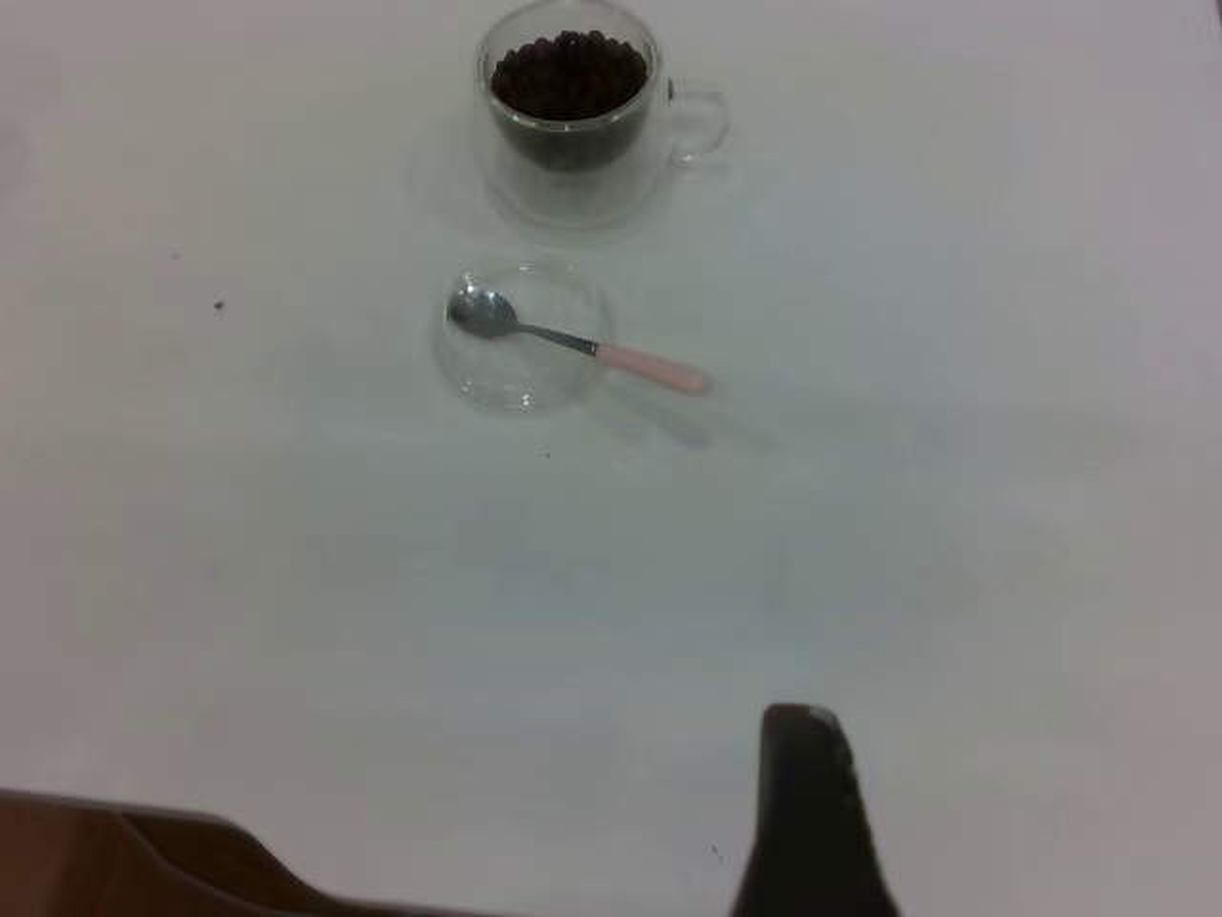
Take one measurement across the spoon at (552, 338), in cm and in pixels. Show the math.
True size ≈ 12.9 cm
Endpoints: (449, 300), (696, 393)
Size in pixels = √((696 − 449)² + (393 − 300)²) = 264 px
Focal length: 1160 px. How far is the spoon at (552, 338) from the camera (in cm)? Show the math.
Distance = focal length × true size / size in pixels = 1160 × 12.9 / 264 = 56.7 cm
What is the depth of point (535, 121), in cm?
53.2
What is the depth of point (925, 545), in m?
0.500
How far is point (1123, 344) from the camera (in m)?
0.545
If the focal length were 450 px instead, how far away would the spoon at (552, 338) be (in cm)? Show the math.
Distance = focal length × true size / size in pixels = 450 × 12.9 / 264 = 22.0 cm
